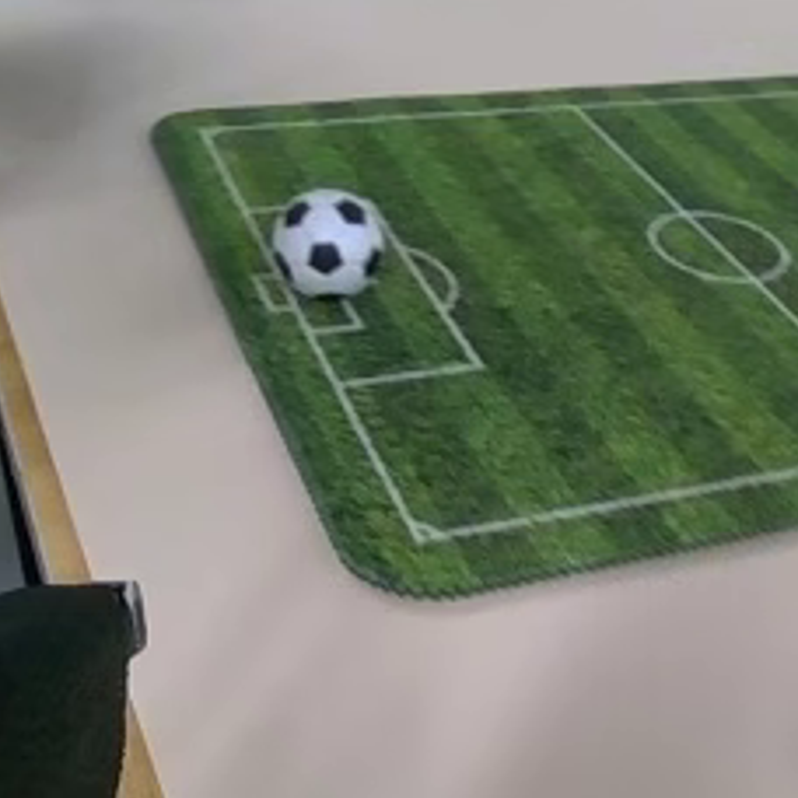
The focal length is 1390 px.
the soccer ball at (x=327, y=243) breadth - 0.02 m
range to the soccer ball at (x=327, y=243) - 0.28 m
